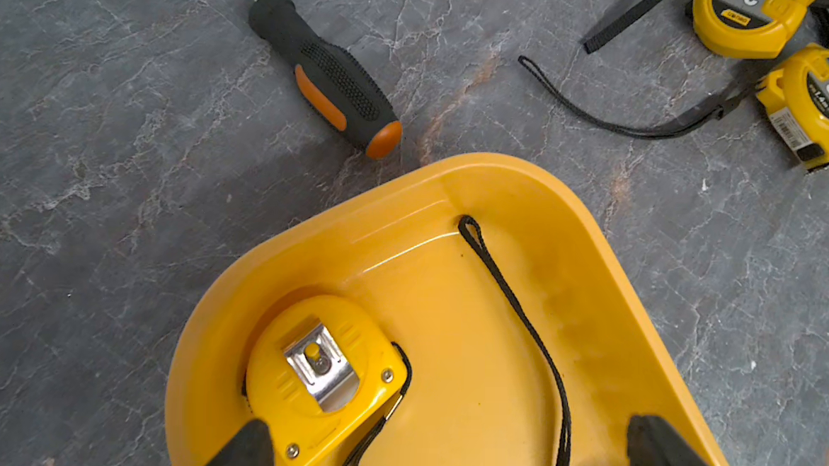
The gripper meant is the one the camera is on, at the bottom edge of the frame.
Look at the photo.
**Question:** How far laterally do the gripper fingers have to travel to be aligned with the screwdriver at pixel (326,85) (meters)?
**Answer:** left by 0.057 metres

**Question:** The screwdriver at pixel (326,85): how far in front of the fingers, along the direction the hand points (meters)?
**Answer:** 0.157 metres

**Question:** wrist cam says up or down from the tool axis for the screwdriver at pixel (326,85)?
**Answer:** up

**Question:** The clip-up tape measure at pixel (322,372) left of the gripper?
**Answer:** yes

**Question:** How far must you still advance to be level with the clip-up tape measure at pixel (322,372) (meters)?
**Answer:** 0.075 metres

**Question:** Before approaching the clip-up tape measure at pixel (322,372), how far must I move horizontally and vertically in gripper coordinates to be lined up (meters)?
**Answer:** left by 0.050 metres and down by 0.062 metres

